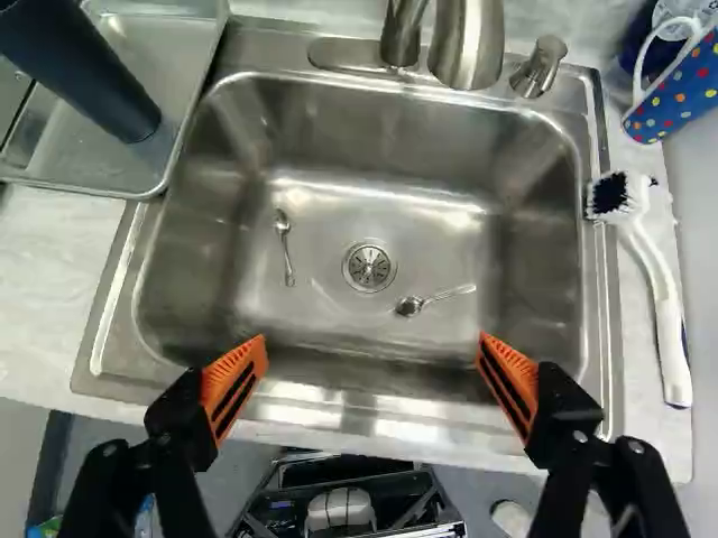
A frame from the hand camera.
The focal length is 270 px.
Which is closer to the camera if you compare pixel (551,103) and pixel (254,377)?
pixel (254,377)

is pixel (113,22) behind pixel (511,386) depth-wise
yes

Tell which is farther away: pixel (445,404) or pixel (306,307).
pixel (306,307)

